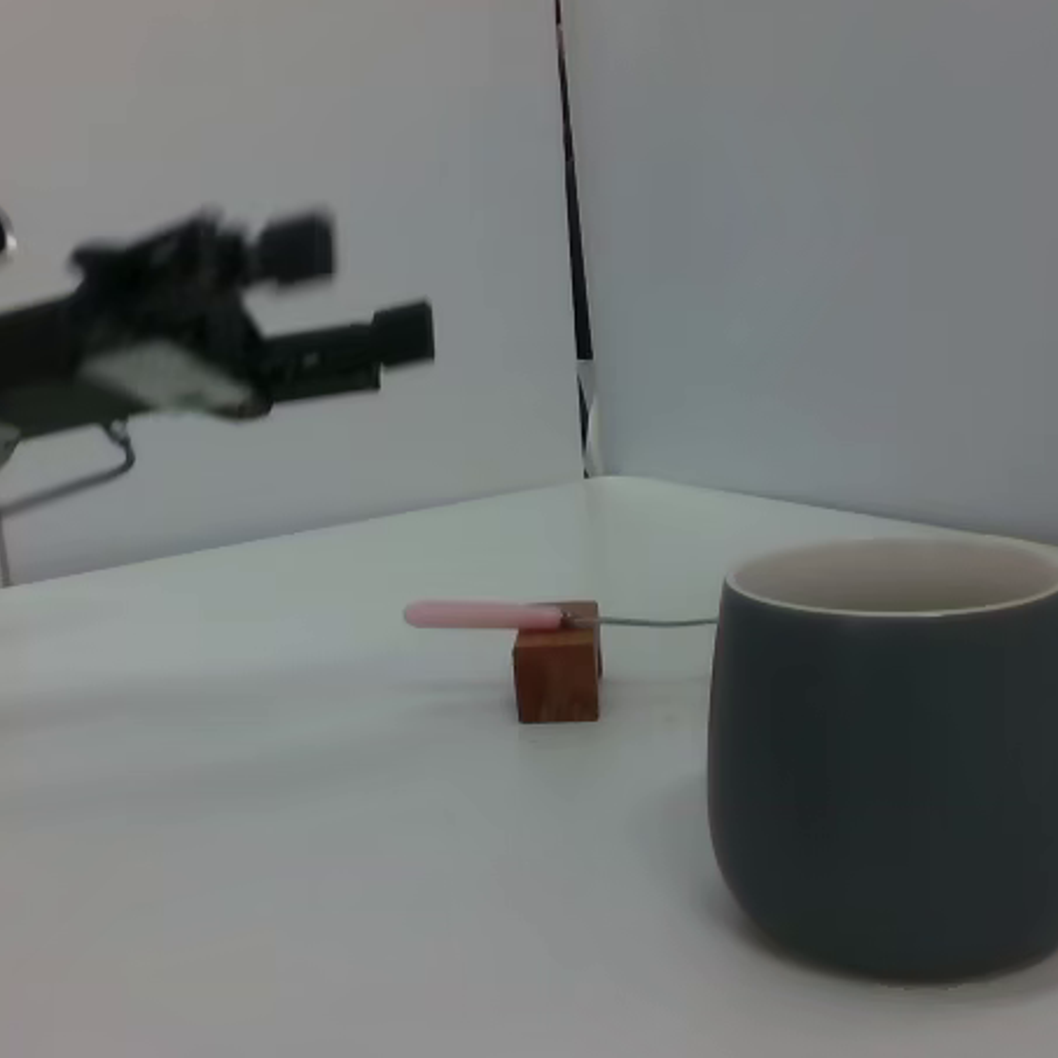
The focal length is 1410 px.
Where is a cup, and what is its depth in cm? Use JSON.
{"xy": [926, 697], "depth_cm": 30.5}
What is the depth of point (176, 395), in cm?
48.3
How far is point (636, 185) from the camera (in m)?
0.920
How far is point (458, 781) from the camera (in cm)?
46.6
